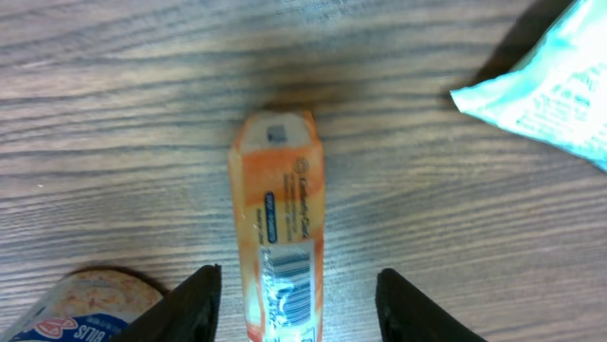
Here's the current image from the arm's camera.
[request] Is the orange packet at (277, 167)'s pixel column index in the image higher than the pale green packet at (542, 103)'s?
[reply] no
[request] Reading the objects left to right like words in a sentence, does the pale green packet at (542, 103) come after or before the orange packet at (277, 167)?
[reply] after
